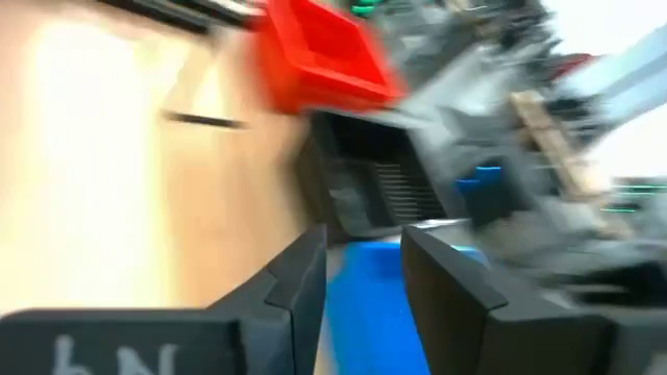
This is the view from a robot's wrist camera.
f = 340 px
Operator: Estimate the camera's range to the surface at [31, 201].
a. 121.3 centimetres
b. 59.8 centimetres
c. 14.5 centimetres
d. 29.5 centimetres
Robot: d
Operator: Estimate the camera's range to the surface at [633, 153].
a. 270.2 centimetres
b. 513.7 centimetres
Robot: a
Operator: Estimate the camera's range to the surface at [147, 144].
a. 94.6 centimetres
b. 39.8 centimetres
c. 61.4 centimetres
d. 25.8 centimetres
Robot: b
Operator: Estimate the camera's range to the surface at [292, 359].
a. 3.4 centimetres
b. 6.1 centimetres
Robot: b
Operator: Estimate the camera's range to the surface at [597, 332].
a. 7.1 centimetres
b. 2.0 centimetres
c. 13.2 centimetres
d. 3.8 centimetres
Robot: d
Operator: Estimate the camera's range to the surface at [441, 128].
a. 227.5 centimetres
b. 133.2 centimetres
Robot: a
